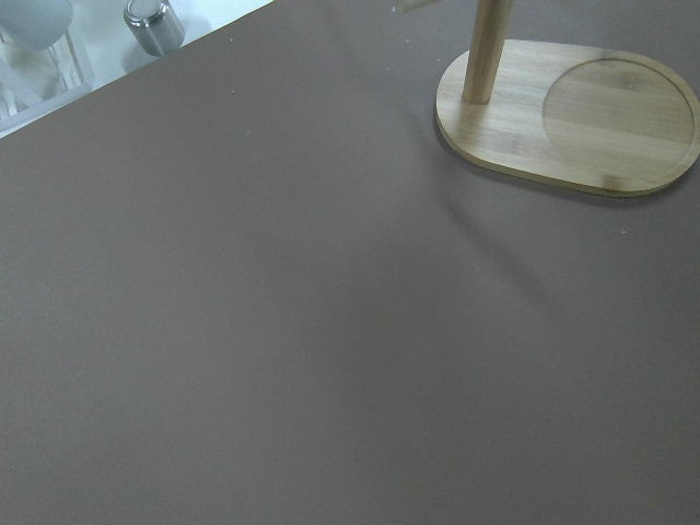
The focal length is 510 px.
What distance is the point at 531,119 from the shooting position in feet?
1.41

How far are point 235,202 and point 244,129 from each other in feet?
0.24

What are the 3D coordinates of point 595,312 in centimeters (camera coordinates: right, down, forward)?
(18.3, 3.5, 37.9)

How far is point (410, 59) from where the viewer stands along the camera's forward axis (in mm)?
472

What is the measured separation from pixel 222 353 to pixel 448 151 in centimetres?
25.1

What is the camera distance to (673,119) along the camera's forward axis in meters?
0.42

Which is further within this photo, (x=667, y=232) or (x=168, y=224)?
(x=168, y=224)

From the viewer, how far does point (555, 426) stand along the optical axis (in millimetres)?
356

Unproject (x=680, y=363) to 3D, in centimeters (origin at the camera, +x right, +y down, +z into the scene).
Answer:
(23.6, 7.0, 36.2)

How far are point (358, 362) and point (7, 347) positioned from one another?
0.950ft

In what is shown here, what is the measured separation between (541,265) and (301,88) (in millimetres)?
267

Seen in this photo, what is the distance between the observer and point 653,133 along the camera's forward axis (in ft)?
1.36

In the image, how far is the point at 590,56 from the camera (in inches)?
17.60

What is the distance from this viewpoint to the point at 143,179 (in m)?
0.46

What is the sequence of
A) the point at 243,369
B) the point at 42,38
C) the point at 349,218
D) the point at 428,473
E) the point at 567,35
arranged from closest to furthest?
1. the point at 428,473
2. the point at 243,369
3. the point at 349,218
4. the point at 567,35
5. the point at 42,38

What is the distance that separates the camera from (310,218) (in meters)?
0.43

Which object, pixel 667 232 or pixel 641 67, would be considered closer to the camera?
pixel 667 232

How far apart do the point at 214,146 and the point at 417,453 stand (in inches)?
12.29

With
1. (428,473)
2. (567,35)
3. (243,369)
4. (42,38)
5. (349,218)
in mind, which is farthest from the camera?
(42,38)

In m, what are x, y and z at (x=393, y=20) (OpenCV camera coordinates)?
(0.041, -0.236, 0.489)

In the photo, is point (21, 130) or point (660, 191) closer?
point (660, 191)

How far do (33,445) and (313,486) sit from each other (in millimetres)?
219

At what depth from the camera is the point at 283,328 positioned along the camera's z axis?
398mm
